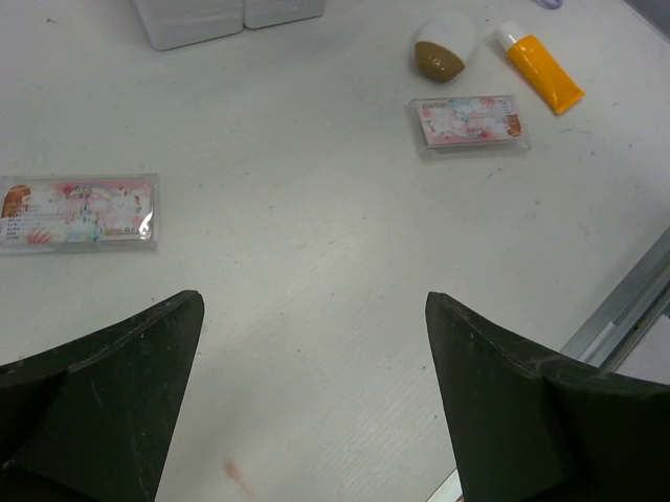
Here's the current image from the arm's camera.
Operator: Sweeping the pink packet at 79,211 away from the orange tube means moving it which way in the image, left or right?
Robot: left
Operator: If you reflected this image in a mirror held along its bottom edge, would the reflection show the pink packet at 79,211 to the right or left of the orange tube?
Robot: left
